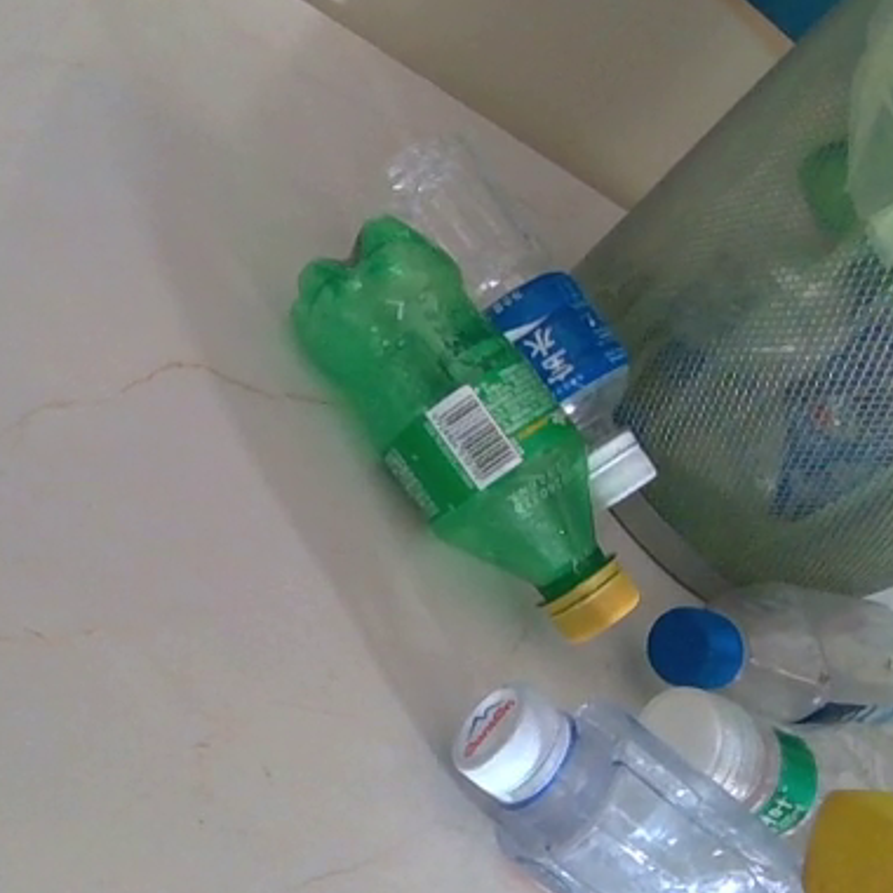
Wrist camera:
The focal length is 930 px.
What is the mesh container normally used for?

It is normally used for holding trash.

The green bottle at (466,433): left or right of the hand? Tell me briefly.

My answer: right.

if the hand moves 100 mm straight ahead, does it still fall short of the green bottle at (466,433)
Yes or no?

Yes.

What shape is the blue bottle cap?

The blue cap is round, like a short cylinder.

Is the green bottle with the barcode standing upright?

No, it is lying on its side.

